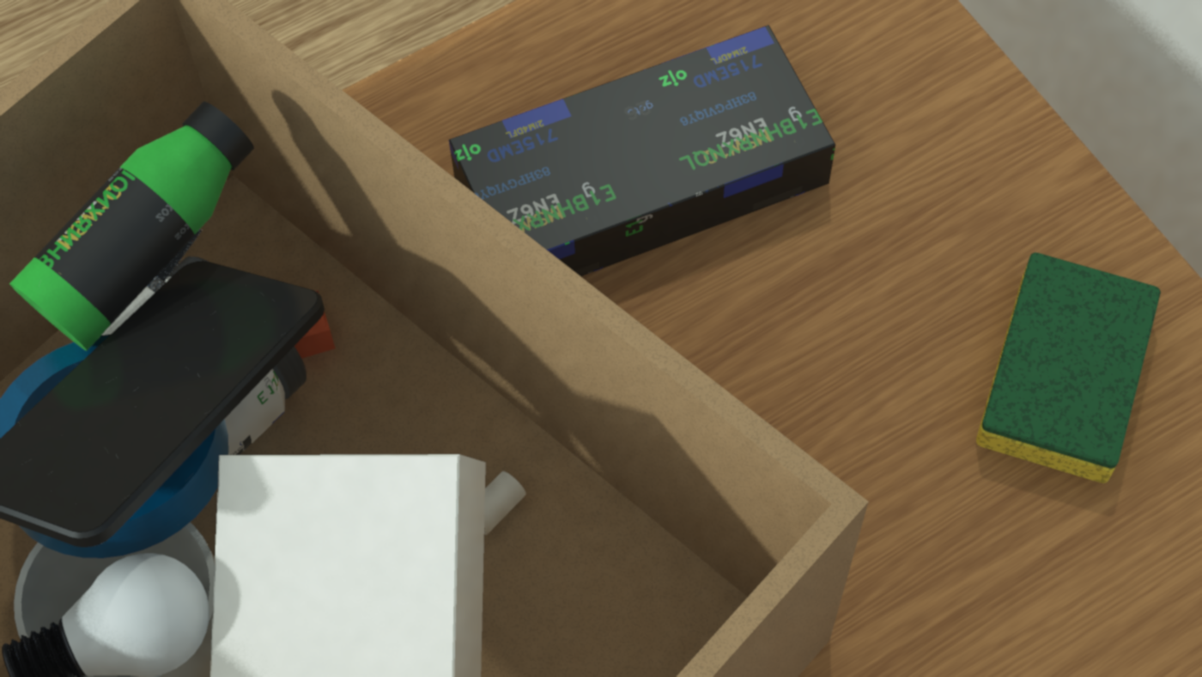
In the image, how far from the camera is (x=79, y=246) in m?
0.833

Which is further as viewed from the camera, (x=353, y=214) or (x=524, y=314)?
(x=353, y=214)

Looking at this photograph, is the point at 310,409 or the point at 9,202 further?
the point at 310,409

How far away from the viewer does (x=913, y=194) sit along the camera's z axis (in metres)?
1.024

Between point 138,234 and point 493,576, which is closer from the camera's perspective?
point 138,234

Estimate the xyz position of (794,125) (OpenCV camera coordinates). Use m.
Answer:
(0.098, -0.107, 0.998)

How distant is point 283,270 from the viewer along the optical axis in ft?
3.302

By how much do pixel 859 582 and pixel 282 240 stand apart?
33.9cm

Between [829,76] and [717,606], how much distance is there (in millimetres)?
304

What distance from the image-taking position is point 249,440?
92.2 centimetres

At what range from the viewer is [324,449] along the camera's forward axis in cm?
96.1

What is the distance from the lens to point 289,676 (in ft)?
2.582

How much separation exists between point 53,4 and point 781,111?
46.58 inches

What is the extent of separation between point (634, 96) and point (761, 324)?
5.22 inches

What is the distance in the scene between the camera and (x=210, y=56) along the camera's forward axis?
91.6cm

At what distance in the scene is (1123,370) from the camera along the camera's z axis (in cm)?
95.0

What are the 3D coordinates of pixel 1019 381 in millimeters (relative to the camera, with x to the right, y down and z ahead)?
(200, 21, 948)
